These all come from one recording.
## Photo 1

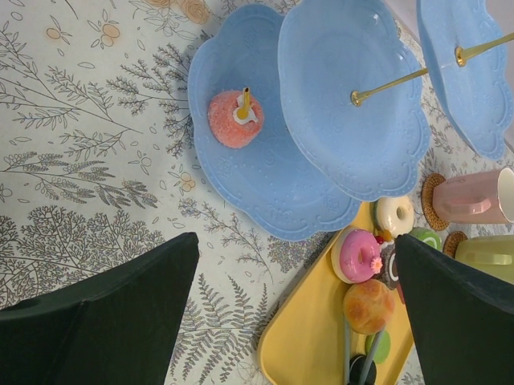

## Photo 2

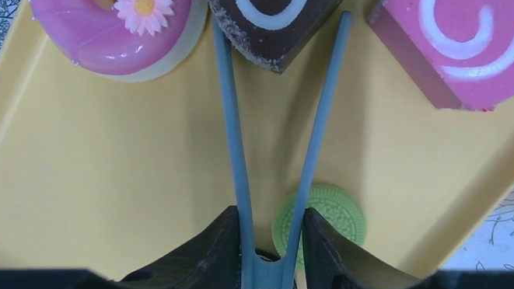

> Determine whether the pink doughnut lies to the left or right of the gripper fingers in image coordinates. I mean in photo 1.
right
